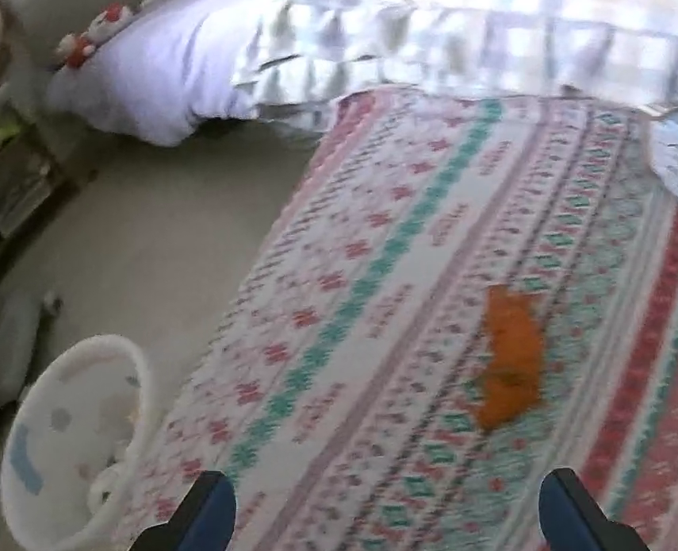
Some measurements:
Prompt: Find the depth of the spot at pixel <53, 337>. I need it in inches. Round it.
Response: about 40 in

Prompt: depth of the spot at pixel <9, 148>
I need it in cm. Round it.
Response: about 136 cm

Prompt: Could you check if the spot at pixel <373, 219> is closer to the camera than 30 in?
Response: yep

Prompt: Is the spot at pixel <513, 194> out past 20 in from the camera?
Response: nope

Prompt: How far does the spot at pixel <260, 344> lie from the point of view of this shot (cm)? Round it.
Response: about 29 cm

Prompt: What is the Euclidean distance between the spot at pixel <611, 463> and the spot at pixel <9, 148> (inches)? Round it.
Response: about 71 in

